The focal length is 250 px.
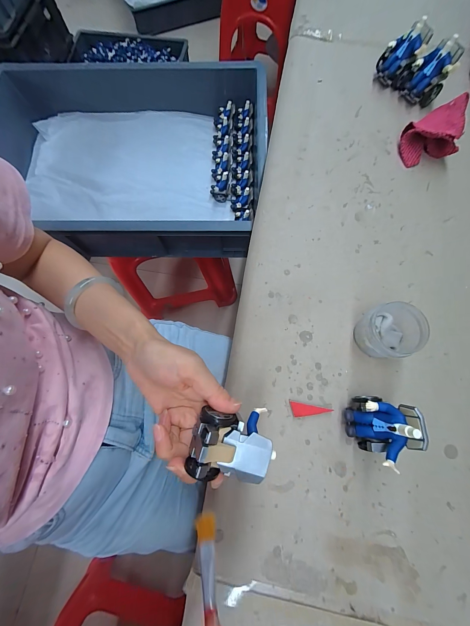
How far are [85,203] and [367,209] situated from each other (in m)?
0.613

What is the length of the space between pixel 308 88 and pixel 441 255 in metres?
0.320

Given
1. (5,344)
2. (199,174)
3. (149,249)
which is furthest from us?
(199,174)

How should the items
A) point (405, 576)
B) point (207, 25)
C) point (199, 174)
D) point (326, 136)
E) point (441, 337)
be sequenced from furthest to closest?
point (207, 25) > point (199, 174) > point (326, 136) > point (441, 337) > point (405, 576)

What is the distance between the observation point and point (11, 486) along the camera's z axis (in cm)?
22.3

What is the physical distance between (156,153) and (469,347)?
74.0 centimetres

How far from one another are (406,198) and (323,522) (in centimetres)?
38.5

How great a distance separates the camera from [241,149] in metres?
0.598

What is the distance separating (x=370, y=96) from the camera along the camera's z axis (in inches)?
15.18

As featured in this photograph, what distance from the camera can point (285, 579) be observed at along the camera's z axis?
0.225 metres

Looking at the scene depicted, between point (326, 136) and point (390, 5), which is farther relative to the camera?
point (390, 5)

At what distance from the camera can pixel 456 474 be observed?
0.818ft

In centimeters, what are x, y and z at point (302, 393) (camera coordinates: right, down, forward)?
(7.1, 8.5, 26.9)

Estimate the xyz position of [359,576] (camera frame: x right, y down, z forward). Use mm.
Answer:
(111, 236, 228)

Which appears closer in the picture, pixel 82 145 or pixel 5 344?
pixel 5 344

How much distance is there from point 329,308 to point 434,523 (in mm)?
223

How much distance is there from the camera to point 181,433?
22.8cm

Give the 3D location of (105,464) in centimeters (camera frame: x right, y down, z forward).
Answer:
(-16.0, 18.7, 31.5)

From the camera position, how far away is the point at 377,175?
34.2 centimetres

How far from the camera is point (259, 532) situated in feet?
0.774

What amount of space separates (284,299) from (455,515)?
26.2cm

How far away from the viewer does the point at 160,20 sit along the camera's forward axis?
1.624 meters

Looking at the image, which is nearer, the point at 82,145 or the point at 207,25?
the point at 82,145
